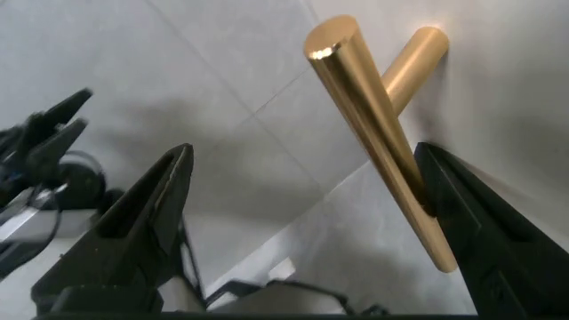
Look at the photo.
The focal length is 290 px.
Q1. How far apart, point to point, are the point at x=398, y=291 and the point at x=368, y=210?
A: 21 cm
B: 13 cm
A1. A

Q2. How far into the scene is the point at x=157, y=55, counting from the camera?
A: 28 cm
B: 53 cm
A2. B

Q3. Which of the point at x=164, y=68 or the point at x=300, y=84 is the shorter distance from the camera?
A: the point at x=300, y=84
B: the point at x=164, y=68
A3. B

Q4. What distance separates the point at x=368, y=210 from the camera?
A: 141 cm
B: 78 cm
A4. B

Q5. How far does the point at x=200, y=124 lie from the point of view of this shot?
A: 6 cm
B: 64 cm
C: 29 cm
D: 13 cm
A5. B

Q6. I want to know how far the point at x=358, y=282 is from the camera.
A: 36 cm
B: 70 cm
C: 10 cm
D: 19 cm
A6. B

